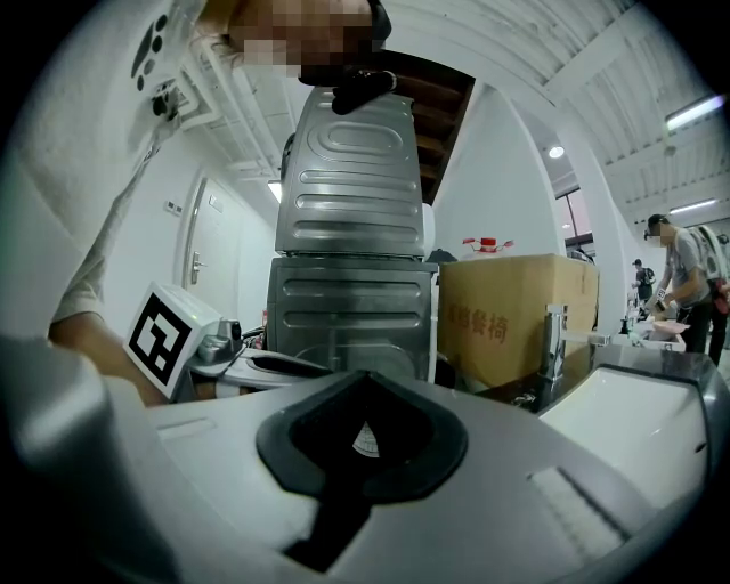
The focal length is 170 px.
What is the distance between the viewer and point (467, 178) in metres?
1.218

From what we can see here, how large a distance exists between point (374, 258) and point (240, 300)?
263.9 centimetres

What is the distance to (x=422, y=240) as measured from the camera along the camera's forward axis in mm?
530

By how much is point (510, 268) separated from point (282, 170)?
2.759ft

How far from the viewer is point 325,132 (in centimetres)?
49.0

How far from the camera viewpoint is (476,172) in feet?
3.630

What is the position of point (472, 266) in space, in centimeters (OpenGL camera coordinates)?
(39.1, 8.3, -58.9)

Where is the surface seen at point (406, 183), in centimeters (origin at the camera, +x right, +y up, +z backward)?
(13.0, 35.9, -52.9)

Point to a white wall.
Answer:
(514, 172)

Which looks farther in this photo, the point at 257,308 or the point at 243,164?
the point at 257,308

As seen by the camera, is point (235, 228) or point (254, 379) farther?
point (235, 228)

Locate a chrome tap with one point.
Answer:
[554, 337]

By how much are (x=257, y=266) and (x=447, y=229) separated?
300.2 cm

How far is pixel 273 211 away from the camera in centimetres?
286.4

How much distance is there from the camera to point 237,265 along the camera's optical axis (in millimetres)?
2161

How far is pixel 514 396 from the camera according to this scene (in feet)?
0.791

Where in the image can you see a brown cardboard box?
[517,314]

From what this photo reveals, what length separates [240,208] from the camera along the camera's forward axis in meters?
2.028

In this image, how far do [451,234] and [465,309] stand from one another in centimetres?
115.1

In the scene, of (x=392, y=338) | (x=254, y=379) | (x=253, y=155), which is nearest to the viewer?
(x=254, y=379)
